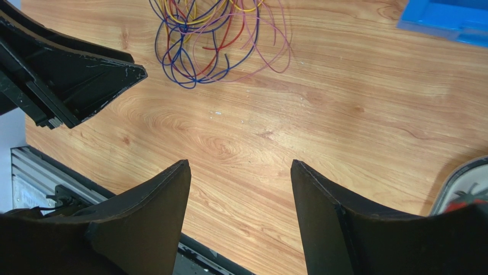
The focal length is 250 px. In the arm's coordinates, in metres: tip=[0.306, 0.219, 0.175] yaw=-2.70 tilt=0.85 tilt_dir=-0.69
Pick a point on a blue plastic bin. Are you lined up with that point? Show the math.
Blue plastic bin: at (453, 19)
Where the gripper would land if lowered straight down: (300, 134)
Gap right in the picture ≈ 0.120 m
Gap up in the picture ≈ 0.096 m
Picture right, in the arm's axes = (cos(yaw), sin(yaw)) = (cos(-2.70), sin(-2.70)) = (-0.904, -0.427)
Picture up, in the arm's axes = (-sin(yaw), cos(yaw)) = (0.427, -0.904)
Move = gap right × picture right + gap up × picture up = 0.120 × (-0.904, -0.427) + 0.096 × (0.427, -0.904) = (-0.067, -0.138) m
Goal = tip + move = (0.306, 0.219) + (-0.067, -0.138) = (0.239, 0.081) m
Length of the move = √((-0.067)² + (-0.138)²) = 0.153 m
Lined up (within 0.02 m)? 0.153 ≥ 0.02, so no
